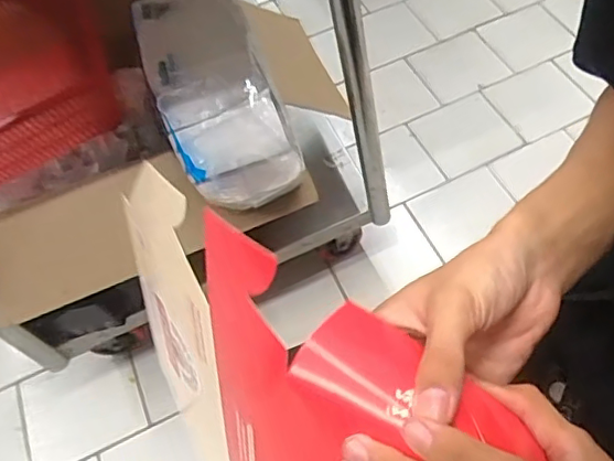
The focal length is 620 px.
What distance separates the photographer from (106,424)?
44.65 inches

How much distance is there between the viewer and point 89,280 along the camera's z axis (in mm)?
907

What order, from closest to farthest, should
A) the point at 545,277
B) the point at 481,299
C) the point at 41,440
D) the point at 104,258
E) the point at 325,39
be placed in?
1. the point at 481,299
2. the point at 545,277
3. the point at 104,258
4. the point at 41,440
5. the point at 325,39

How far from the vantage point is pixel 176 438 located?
1.12m

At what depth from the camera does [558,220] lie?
13.62 inches

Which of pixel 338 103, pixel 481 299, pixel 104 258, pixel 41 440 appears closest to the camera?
pixel 481 299

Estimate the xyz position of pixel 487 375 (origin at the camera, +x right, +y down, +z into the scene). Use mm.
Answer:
(98, 78, 322)

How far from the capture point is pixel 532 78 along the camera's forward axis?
1401 mm

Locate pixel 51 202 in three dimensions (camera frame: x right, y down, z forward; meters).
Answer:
(-0.339, -0.038, 0.901)

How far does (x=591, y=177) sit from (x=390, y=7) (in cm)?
138.2

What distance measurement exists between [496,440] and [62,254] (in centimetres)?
73.9

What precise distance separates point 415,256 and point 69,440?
70.1cm

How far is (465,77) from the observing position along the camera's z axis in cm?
144.5

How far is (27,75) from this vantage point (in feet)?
3.40

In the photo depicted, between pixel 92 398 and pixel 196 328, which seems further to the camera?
pixel 92 398

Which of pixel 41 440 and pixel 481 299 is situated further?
pixel 41 440

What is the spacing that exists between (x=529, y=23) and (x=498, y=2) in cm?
11.0

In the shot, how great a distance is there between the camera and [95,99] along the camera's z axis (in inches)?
34.17

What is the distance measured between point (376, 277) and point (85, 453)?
592mm

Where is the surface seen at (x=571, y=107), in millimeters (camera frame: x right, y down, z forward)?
(591, -275, 1309)

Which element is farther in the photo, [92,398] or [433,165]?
[433,165]

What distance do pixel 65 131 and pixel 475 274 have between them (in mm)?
722

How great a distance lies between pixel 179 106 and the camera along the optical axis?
0.80 m
